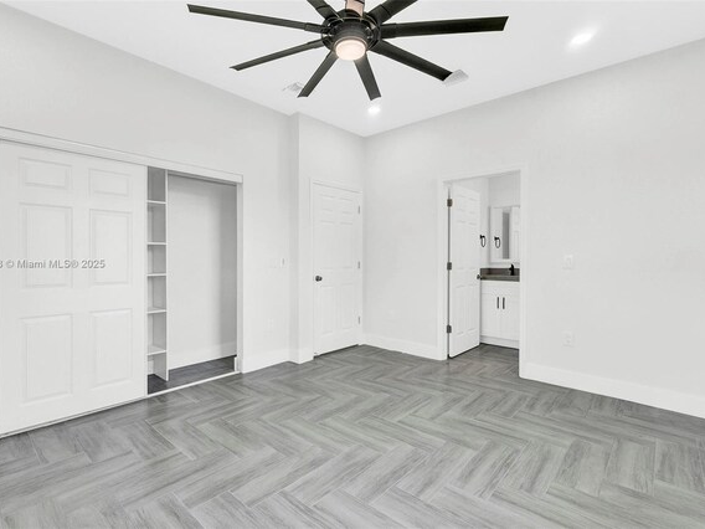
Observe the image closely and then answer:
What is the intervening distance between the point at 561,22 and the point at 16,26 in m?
3.90

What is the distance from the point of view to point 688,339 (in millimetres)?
3159

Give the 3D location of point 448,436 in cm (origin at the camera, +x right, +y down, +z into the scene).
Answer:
(68, 122, 274)

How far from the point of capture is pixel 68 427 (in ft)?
9.14

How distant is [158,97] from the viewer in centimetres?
340

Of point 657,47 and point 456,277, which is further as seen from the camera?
point 456,277

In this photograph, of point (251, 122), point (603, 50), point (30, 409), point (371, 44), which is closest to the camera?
point (371, 44)

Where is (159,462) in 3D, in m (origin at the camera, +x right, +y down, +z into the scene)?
(-1.20, 1.23, 2.34)

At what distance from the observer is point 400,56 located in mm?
2202

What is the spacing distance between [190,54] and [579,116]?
3552mm

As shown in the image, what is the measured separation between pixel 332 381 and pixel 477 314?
2.52 meters

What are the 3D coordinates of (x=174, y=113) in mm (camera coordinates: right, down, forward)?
(-1658, -1402, 3514)

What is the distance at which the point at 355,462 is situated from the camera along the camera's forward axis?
2390 mm

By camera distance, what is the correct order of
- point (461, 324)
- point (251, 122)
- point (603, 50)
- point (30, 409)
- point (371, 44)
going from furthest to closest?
point (461, 324) > point (251, 122) > point (603, 50) > point (30, 409) > point (371, 44)

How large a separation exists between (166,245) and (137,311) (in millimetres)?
732

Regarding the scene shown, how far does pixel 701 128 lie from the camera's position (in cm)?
309

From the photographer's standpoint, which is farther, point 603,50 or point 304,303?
point 304,303

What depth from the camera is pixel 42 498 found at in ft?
6.48

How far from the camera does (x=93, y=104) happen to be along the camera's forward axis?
2999mm

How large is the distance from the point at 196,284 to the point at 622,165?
4439 mm

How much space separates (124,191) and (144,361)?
4.90ft

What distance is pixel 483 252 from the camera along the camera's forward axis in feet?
19.8
